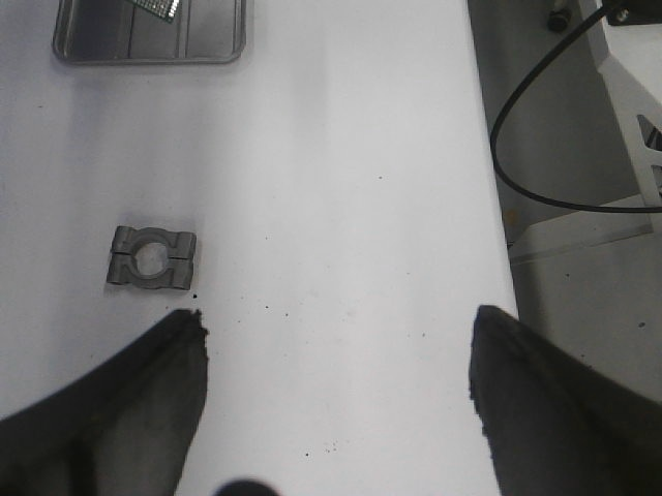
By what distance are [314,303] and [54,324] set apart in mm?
169

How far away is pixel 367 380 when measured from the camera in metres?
0.322

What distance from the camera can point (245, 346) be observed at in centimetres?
32.8

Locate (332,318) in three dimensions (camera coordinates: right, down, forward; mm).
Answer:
(0, 62, 335)

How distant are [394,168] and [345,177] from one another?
0.118 ft

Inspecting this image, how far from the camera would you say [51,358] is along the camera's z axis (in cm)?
32.5

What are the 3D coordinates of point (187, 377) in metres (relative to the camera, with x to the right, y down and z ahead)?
(-0.028, 0.030, 0.100)

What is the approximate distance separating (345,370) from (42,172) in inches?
10.08

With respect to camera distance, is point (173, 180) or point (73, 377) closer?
point (73, 377)

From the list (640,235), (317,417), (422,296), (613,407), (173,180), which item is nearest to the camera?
(613,407)

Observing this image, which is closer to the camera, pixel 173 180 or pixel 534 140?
pixel 173 180

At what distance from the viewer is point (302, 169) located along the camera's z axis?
0.369m

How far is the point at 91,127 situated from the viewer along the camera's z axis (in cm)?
37.9

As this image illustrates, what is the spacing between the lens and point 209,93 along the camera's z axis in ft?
1.277

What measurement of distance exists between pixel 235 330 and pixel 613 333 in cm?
51.2

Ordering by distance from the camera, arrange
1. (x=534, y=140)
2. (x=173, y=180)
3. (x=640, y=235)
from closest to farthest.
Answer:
(x=173, y=180), (x=640, y=235), (x=534, y=140)

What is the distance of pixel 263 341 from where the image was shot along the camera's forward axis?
330 mm

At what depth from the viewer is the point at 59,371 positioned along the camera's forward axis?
32.2 cm

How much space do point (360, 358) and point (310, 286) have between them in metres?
0.057

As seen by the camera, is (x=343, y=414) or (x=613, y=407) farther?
(x=343, y=414)

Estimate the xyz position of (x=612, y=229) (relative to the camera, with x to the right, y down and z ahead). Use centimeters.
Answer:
(37.3, 0.6, 68.0)

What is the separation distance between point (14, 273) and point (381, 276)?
24.6 cm

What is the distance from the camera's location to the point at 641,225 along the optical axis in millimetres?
650
